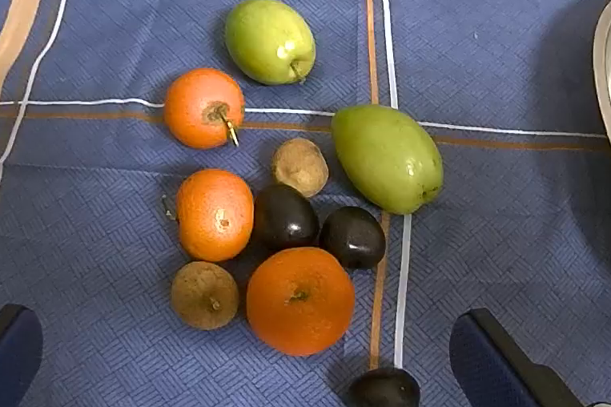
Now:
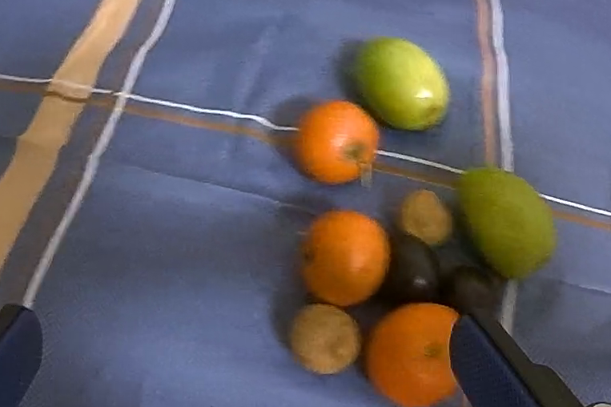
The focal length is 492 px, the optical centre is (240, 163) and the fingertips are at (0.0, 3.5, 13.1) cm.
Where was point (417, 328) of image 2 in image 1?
[293, 273]
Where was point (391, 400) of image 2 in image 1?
[277, 348]
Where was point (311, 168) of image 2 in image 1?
[181, 136]
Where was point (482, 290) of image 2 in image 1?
[367, 229]
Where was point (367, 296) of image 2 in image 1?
[236, 247]
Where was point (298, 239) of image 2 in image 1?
[170, 204]
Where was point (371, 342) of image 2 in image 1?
[248, 293]
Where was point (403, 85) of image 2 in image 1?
[261, 42]
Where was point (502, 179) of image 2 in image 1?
[372, 114]
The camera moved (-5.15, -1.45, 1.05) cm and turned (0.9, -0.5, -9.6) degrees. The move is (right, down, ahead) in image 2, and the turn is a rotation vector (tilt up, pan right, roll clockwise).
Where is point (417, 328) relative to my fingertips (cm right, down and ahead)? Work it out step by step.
Match in image 1: (293, 273)
Lens distortion: too large to triangulate
Depth ≈ 15.6 cm
Right of the camera ≈ 6.1 cm
Down from the camera ≈ 5.7 cm
From the fingertips = (right, down, depth) - fingertips = (6.1, 5.7, 15.6) - (0.0, 3.5, 13.1) = (6.1, 2.2, 2.5) cm
If I closed now, would that point be between the fingertips? no
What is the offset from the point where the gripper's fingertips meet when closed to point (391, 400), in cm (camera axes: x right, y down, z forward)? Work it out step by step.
Match in image 1: (277, 348)
Lens distortion: too large to triangulate
Depth ≈ 15.6 cm
Right of the camera ≈ 5.4 cm
Down from the camera ≈ 8.5 cm
From the fingertips = (right, down, depth) - fingertips = (5.4, 8.5, 15.6) - (0.0, 3.5, 13.1) = (5.4, 5.0, 2.5) cm
If I closed now, would that point be between the fingertips? no
